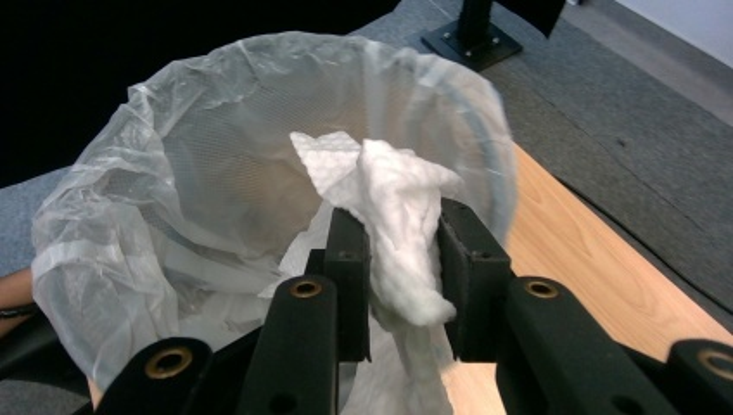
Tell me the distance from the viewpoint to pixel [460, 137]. ~20.2 centimetres
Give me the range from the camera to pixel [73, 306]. ~18.2 centimetres
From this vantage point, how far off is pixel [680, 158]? ~120.6 centimetres
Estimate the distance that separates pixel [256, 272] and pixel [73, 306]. ~19.9 centimetres
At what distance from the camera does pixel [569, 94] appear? ~137.7 centimetres
